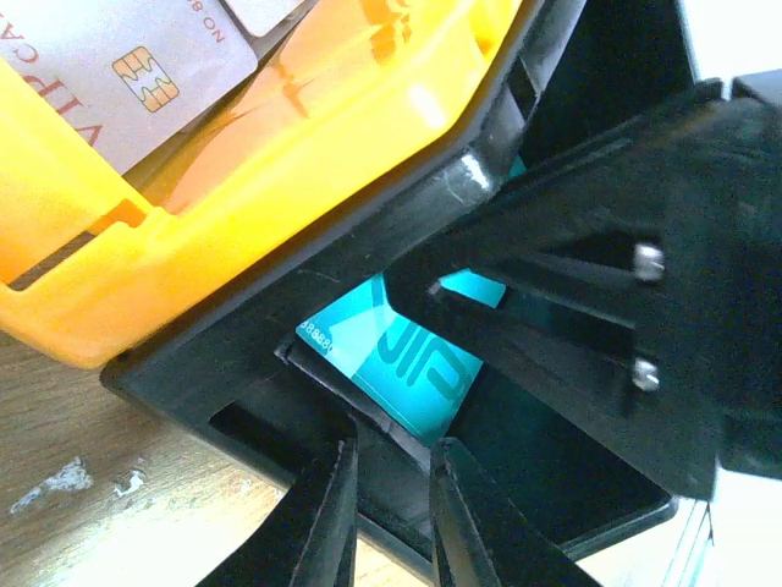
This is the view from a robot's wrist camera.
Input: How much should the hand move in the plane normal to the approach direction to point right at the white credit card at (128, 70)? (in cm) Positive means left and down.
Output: +5.5, -7.2
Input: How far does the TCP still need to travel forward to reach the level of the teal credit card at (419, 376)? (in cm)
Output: 5.6
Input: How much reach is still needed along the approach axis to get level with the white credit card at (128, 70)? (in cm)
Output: 3.8
